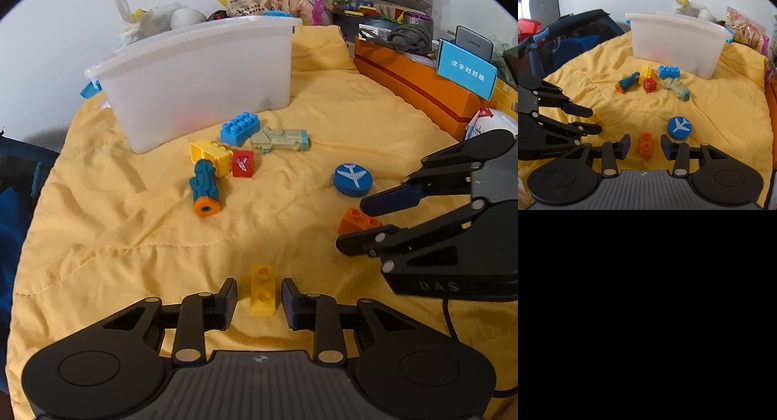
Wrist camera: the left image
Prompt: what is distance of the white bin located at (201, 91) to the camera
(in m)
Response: 0.256 m

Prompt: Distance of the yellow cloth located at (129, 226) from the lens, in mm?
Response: 204 mm

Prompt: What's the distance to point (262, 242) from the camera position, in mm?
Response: 190 mm

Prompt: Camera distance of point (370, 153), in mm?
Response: 247 mm

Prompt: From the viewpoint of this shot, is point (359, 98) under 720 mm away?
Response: yep

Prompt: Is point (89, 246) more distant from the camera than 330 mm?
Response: nope

